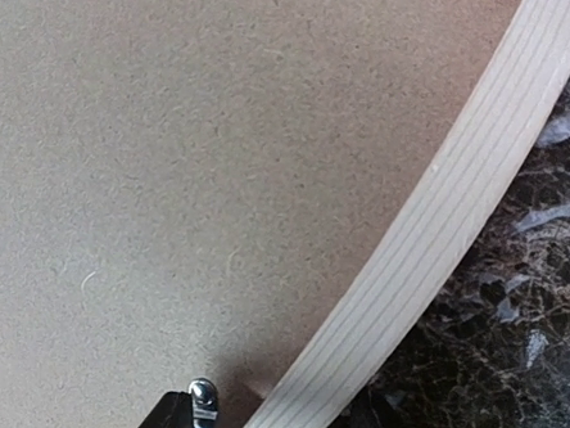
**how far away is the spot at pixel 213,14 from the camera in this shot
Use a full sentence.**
The distance from the camera to the spot at pixel 213,14 comes out to 10.5 centimeters.

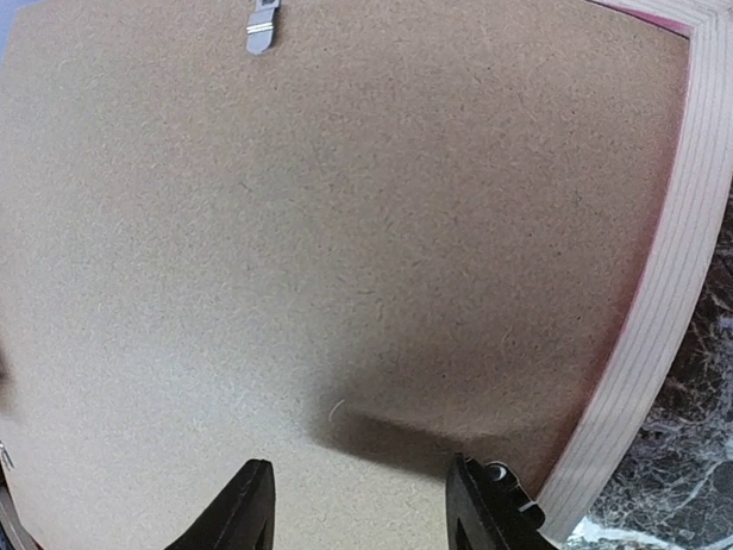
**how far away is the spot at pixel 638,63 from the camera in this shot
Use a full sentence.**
The distance from the camera to the spot at pixel 638,63 comes out to 7.5 centimeters.

